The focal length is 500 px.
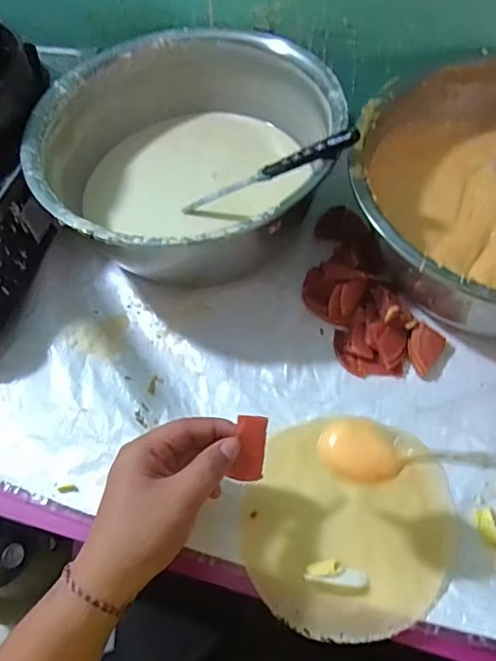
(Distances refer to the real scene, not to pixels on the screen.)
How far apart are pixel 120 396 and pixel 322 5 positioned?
1.483 ft

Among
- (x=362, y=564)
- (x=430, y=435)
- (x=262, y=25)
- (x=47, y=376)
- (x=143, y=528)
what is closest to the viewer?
(x=143, y=528)

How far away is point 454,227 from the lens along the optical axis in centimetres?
48.7

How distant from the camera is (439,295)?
1.511 feet

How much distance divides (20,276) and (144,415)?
0.656ft

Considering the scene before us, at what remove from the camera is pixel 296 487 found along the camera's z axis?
422 millimetres

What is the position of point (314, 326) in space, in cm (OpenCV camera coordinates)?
(6.6, -0.4, 49.9)

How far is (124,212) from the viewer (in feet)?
1.813

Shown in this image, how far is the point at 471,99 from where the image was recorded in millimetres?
529

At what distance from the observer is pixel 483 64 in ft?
1.654

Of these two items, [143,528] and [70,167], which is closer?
[143,528]

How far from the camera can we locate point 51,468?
0.442 m

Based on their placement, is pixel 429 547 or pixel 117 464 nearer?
pixel 117 464

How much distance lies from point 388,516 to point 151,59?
0.540m

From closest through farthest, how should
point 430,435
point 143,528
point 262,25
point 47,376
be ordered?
point 143,528 < point 430,435 < point 47,376 < point 262,25

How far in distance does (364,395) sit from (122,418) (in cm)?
22.1

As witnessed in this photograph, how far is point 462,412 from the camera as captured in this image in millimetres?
444

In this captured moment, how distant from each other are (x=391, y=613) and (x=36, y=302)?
434 millimetres

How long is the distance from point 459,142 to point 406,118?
0.068m

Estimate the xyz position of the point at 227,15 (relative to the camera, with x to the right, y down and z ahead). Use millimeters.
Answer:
(-22, -350, 559)

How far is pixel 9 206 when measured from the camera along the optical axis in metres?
0.484

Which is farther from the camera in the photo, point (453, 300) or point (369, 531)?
point (453, 300)

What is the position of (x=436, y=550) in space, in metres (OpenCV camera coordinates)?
(0.145, 0.168, 0.385)
